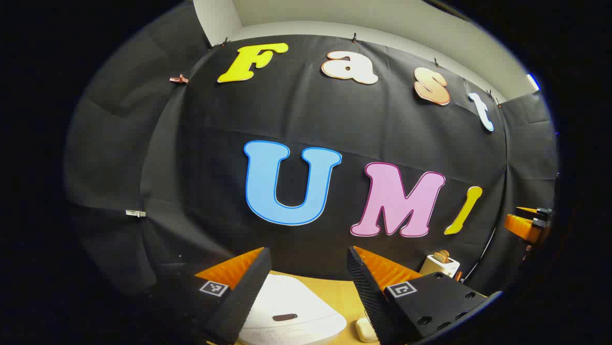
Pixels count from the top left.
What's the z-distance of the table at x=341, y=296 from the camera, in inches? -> The table at x=341, y=296 has a depth from the camera of 19.4 in.
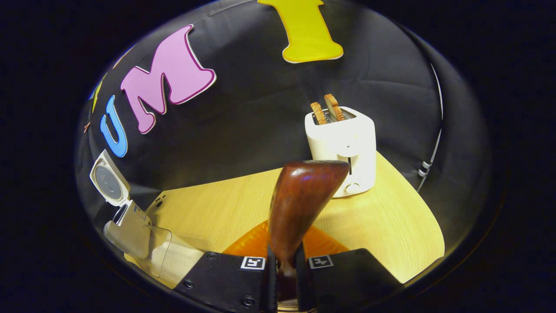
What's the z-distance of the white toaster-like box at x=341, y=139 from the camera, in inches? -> The white toaster-like box at x=341, y=139 has a depth from the camera of 7.6 in.
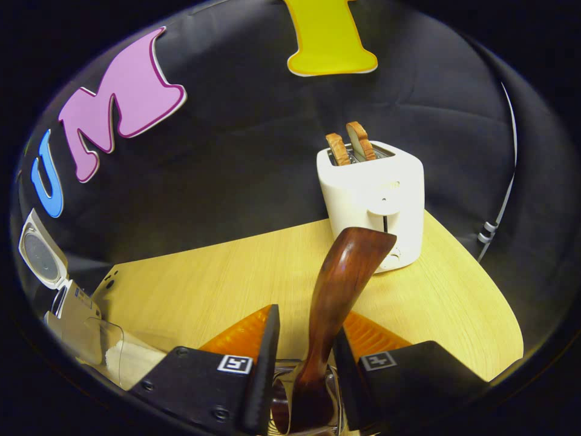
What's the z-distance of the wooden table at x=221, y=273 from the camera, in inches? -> The wooden table at x=221, y=273 has a depth from the camera of 14.1 in.
